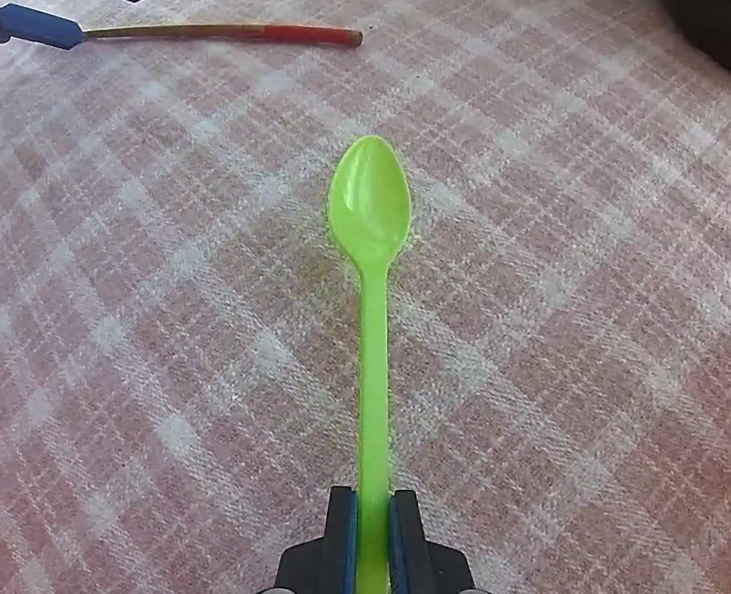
If you measured straight from the point at (x=691, y=236) to the green plastic spoon at (x=370, y=223) with a ruler, what would you get? Report lengths in cm.
12.2cm

Estimate the camera's range to the green plastic spoon at (x=370, y=223). Report lengths in cm.
14.7cm

Work out how far the point at (x=227, y=557) is from the point at (x=645, y=380). Report lengths in cm.
14.0cm

In three-dimensional space, how far apart are the point at (x=11, y=204) and the point at (x=404, y=48)? Report lengths in cm.
19.8cm

From the point at (x=332, y=276), how far is the point at (x=267, y=534)? Report lengths in cm.
8.4cm

Which is at a greater distance from the camera, the point at (x=404, y=48) or the point at (x=645, y=380)?
the point at (x=404, y=48)

